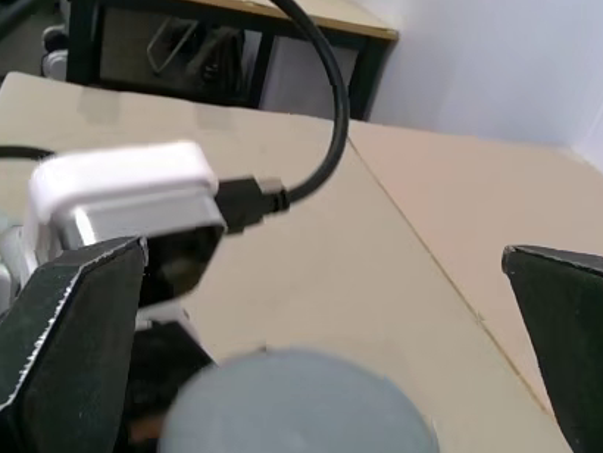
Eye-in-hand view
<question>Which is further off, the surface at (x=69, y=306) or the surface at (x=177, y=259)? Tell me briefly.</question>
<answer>The surface at (x=177, y=259) is further.</answer>
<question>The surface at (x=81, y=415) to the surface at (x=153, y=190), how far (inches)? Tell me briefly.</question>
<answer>That's roughly 3.1 inches.</answer>
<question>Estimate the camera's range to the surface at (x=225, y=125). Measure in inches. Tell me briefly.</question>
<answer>Maybe 27.2 inches.</answer>
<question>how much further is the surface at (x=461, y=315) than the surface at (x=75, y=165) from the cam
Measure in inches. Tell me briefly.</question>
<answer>Around 12.6 inches deeper.</answer>
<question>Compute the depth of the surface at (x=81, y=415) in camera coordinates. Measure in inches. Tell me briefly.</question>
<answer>2.8 inches or so.</answer>
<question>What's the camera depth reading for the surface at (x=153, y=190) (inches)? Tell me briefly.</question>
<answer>5.6 inches, roughly.</answer>
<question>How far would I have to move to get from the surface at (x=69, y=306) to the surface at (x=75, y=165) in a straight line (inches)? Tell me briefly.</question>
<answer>Best guess: 3.1 inches.</answer>
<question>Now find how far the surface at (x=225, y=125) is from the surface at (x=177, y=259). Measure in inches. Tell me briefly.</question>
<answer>Roughly 21.8 inches in a straight line.</answer>
